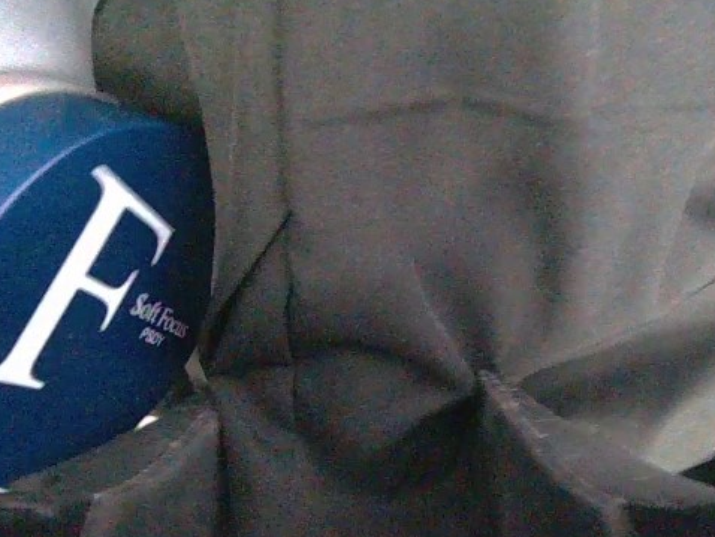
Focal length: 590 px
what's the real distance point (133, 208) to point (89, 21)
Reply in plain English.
The segment joining point (133, 208) and point (89, 21) has a length of 3.5cm.
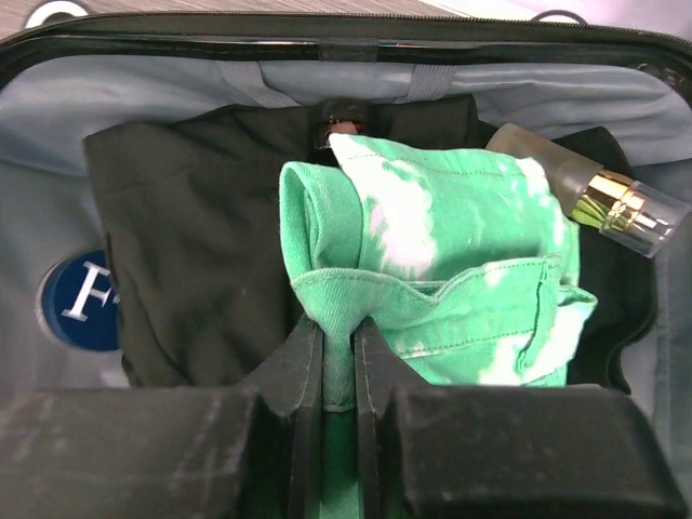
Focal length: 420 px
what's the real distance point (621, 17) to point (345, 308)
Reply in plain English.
The segment joining point (621, 17) and point (345, 308) has a length of 31.7cm.
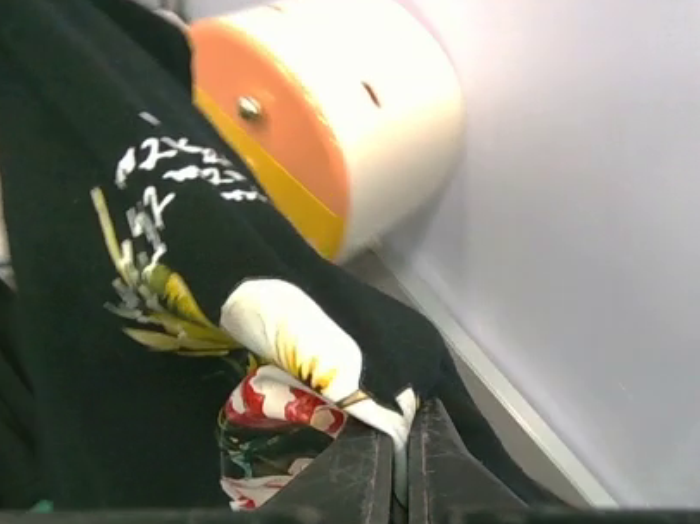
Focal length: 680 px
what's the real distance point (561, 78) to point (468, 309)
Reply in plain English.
The segment joining point (561, 78) and point (468, 309) has a length of 28.6cm.
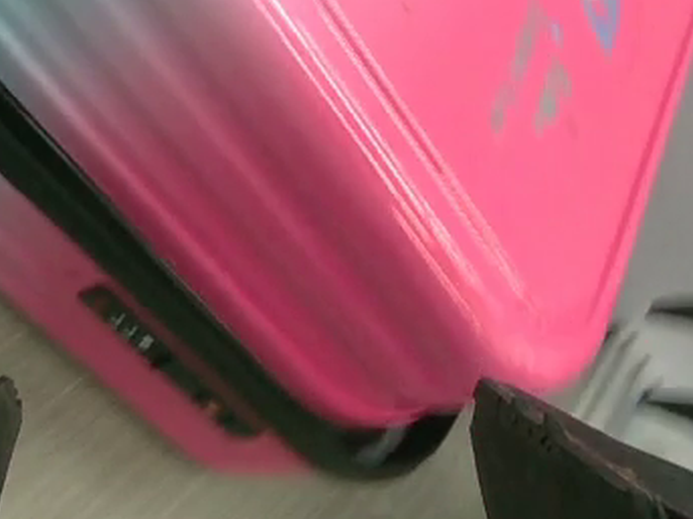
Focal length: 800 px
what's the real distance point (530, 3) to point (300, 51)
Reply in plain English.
The segment joining point (530, 3) and point (300, 51) has a length of 13.5cm.
